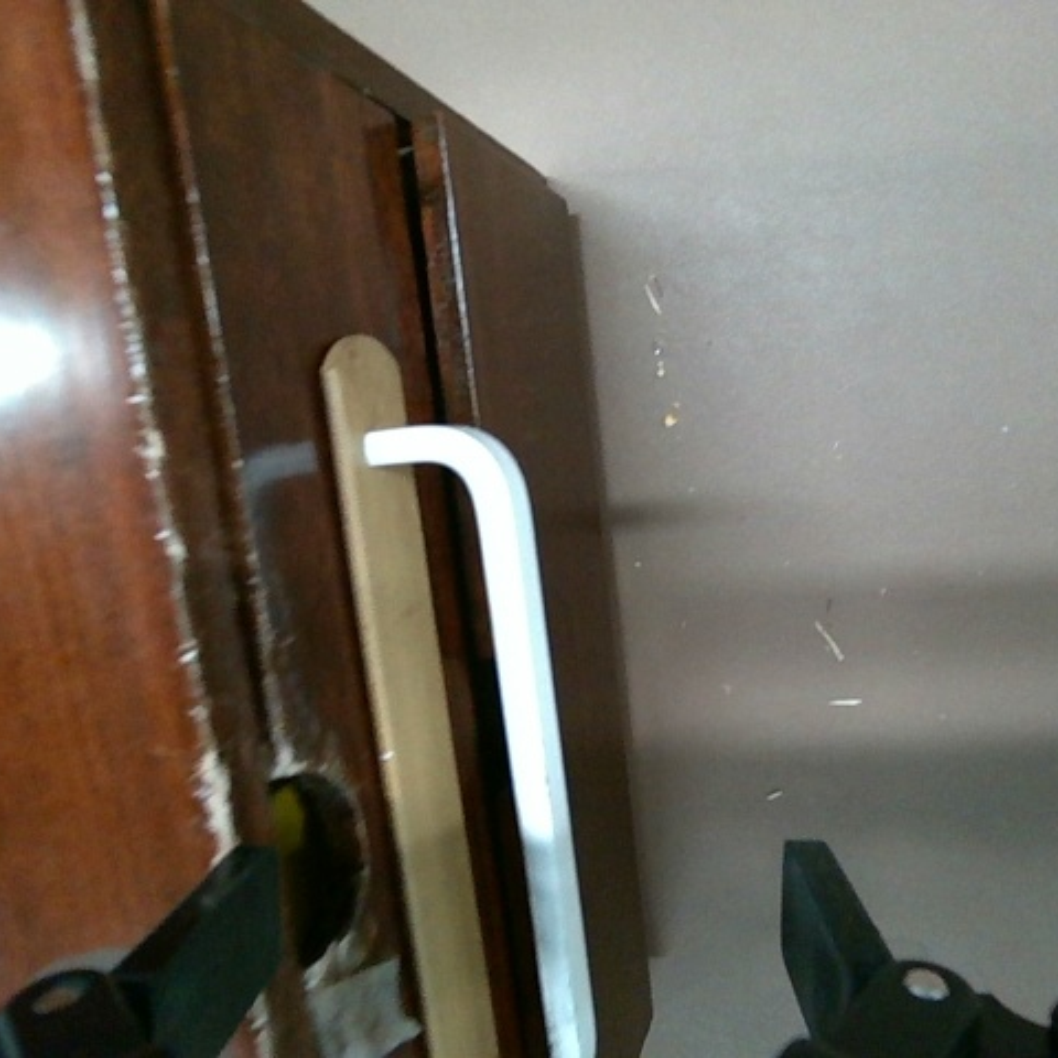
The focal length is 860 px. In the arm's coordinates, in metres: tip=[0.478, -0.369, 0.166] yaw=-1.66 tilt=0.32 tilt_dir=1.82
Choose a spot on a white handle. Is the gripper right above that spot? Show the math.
White handle: pixel (536, 770)
Going straight down, the gripper lands at: (559, 821)
Gap right in the image ≈ -0.005 m
Gap up in the image ≈ 0.012 m
Image right, in the arm's axes = (cos(yaw), sin(yaw)) = (cos(-1.66), sin(-1.66)) = (-0.089, -0.996)
Image up, in the arm's axes = (-sin(yaw), cos(yaw)) = (0.996, -0.089)
Move = gap right × image right + gap up × image up = -0.005 × (-0.089, -0.996) + 0.012 × (0.996, -0.089) = (0.012, 0.004) m
New position = tip + move = (0.478, -0.369) + (0.012, 0.004) = (0.490, -0.365) m
Length of the move = √(0.012² + 0.004²) = 0.013 m
Lined up (within 0.02 m)? 0.013 < 0.02, so yes
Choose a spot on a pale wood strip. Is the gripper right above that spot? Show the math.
Pale wood strip: pixel (393, 728)
Going straight down, the gripper lands at: (559, 821)
Gap right in the image ≈ -0.034 m
Gap up in the image ≈ 0.020 m
Image right, in the arm's axes = (cos(yaw), sin(yaw)) = (cos(-1.66), sin(-1.66)) = (-0.089, -0.996)
Image up, in the arm's axes = (-sin(yaw), cos(yaw)) = (0.996, -0.089)
Move = gap right × image right + gap up × image up = -0.034 × (-0.089, -0.996) + 0.020 × (0.996, -0.089) = (0.023, 0.032) m
New position = tip + move = (0.478, -0.369) + (0.023, 0.032) = (0.501, -0.337) m
Length of the move = √(0.023² + 0.032²) = 0.039 m
Lined up (within 0.02 m)? 0.039 ≥ 0.02, so no
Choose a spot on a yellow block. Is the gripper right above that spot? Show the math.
Yellow block: pixel (285, 823)
Going straight down, the gripper lands at: (559, 821)
Gap right in the image ≈ -0.038 m
Gap up in the image ≈ 0.015 m
Image right, in the arm's axes = (cos(yaw), sin(yaw)) = (cos(-1.66), sin(-1.66)) = (-0.089, -0.996)
Image up, in the arm's axes = (-sin(yaw), cos(yaw)) = (0.996, -0.089)
Move = gap right × image right + gap up × image up = -0.038 × (-0.089, -0.996) + 0.015 × (0.996, -0.089) = (0.018, 0.037) m
New position = tip + move = (0.478, -0.369) + (0.018, 0.037) = (0.496, -0.332) m
Length of the move = √(0.018² + 0.037²) = 0.041 m
Lined up (within 0.02 m)? 0.041 ≥ 0.02, so no
